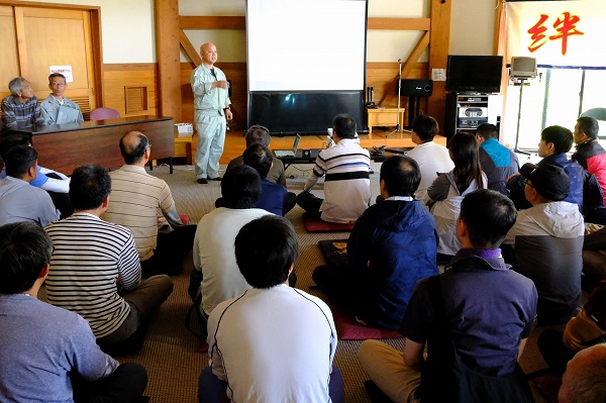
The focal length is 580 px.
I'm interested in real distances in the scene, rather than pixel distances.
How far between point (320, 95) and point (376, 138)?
39.7 inches

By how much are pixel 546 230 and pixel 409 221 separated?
74cm

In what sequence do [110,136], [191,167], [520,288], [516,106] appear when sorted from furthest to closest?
[516,106]
[191,167]
[110,136]
[520,288]

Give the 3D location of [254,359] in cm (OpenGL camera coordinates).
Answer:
(-14, -45, -167)

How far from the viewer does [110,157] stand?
18.7 ft

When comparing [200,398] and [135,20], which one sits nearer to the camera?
[200,398]

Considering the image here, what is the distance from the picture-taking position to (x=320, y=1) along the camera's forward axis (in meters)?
7.81

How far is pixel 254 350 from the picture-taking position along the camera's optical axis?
1.67 meters

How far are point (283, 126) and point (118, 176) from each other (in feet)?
16.0

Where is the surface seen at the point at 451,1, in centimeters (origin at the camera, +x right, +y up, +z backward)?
(216, 290, -847)

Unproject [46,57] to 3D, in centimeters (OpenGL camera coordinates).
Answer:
(-292, 165, -667)

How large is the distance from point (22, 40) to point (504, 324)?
6.18 m

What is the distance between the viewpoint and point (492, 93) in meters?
8.21

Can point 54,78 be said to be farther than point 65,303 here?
Yes

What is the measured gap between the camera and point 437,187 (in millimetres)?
3846

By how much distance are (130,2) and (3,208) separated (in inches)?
194

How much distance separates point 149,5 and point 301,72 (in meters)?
2.14

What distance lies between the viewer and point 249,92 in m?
7.88

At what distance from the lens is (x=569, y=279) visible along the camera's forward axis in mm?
3045

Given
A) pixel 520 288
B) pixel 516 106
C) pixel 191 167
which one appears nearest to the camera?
pixel 520 288

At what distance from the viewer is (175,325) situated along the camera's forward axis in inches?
126

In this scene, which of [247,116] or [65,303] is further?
[247,116]

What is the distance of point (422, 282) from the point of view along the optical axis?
2006 mm
